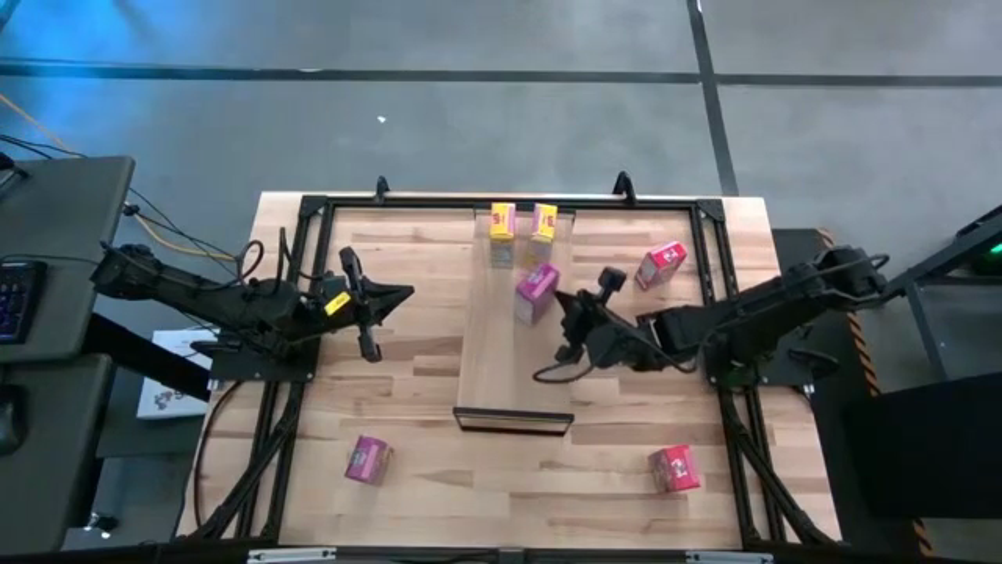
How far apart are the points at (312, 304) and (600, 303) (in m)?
0.456
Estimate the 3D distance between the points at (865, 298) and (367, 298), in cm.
71.0
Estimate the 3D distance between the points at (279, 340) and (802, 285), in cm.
85.0
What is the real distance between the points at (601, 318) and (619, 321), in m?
0.032
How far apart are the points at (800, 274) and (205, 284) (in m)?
0.859
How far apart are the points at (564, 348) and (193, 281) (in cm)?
59.2
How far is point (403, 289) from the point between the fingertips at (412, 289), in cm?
1.5
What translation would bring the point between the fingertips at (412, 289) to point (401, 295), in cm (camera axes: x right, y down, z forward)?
-1.5, 1.0, -1.1
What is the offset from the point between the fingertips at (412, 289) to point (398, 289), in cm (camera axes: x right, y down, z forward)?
-2.0, 0.0, -0.8
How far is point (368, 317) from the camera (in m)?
0.751
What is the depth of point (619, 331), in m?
0.702
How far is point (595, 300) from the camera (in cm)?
82.2
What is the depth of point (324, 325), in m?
0.748
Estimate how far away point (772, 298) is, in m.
0.678
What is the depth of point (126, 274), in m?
0.742
